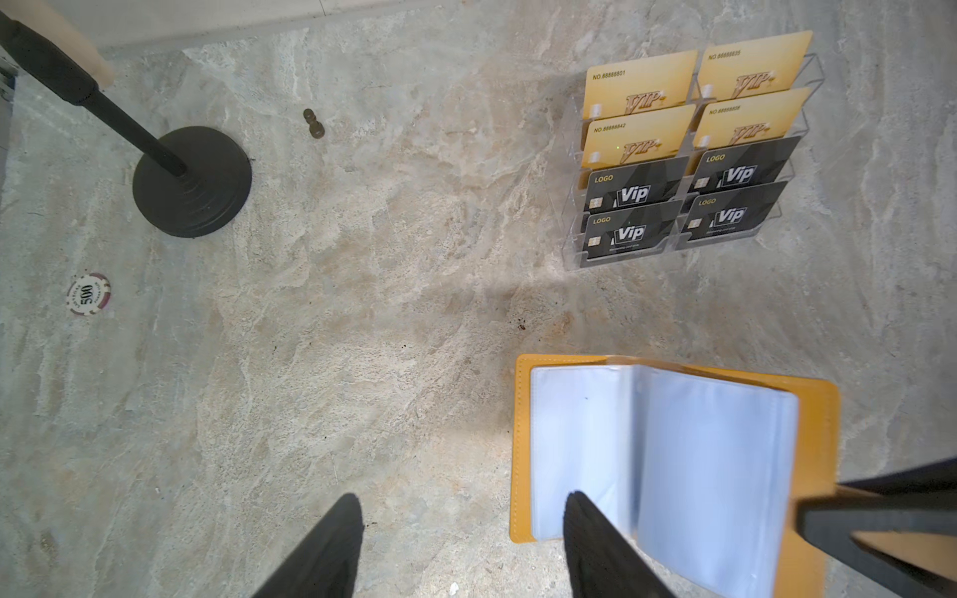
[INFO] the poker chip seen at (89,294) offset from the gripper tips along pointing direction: 23.4 cm
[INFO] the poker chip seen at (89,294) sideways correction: Left: 36.2 cm
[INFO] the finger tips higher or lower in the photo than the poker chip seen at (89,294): Lower
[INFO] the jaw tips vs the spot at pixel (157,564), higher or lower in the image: Higher
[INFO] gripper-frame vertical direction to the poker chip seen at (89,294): Down
